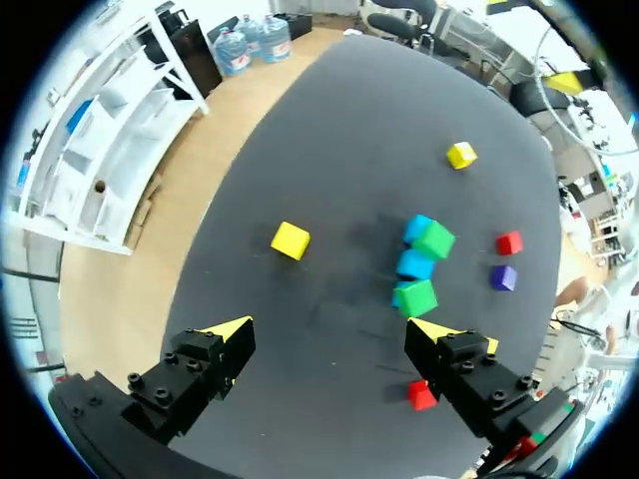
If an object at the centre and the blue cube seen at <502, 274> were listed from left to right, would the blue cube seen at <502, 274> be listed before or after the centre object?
After
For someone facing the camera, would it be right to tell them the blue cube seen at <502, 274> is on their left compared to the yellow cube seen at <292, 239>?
Yes
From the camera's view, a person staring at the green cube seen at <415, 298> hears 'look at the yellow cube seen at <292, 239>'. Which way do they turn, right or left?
Left
